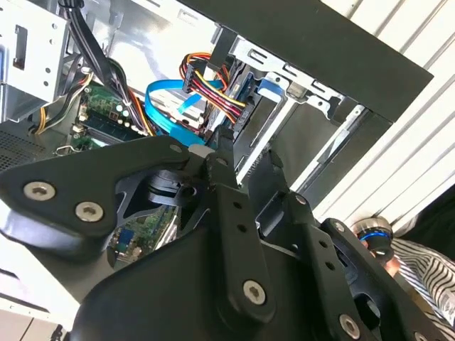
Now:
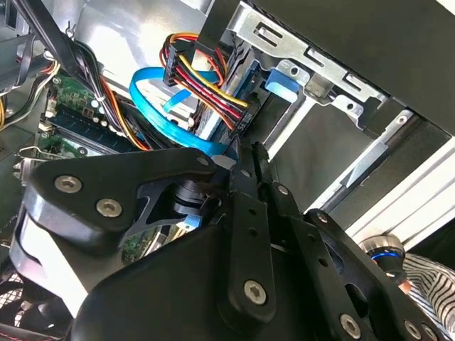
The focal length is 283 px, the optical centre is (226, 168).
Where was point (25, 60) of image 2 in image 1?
[70, 75]
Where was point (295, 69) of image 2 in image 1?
[278, 79]
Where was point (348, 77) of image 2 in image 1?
[314, 83]
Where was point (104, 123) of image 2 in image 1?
[127, 124]
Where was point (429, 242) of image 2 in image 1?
[421, 228]
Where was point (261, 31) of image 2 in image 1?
[252, 54]
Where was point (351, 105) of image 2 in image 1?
[321, 102]
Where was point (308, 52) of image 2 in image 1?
[286, 67]
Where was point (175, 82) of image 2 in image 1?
[192, 90]
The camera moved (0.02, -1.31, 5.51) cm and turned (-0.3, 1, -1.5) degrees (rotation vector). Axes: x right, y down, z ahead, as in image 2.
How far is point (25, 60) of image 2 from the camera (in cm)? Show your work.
Match in image 1: (70, 75)
Lens distortion: small
Corrected for the turn = (70, 75) rotated by (0.3, -1, 1.5) degrees = (66, 68)
Shift in x = 66 − 25 = 41 px
Pixels from centre = 66 − 226 = -160 px
Depth = (focal length × move right − pixels from centre × move ahead) / shift = (283 × 0.02 − (-160) × 5.51) / 41 = (5.66 − (-881.6)) / 41 = 887.26 / 41 = 21.6 cm
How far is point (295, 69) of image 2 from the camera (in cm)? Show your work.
Match in image 1: (278, 79)
Lens distortion: small
Corrected for the turn = (278, 79) rotated by (0.3, -1, 1.5) degrees = (275, 79)
Shift in x = 275 − 295 = -20 px
Pixels from centre = 275 − 226 = 49 px
Depth = (focal length × move right − pixels from centre × move ahead) / shift = (283 × 0.02 − 49 × 5.51) / (-20) = (5.66 − 269.99) / (-20) = -264.33 / (-20) = 13.2 cm
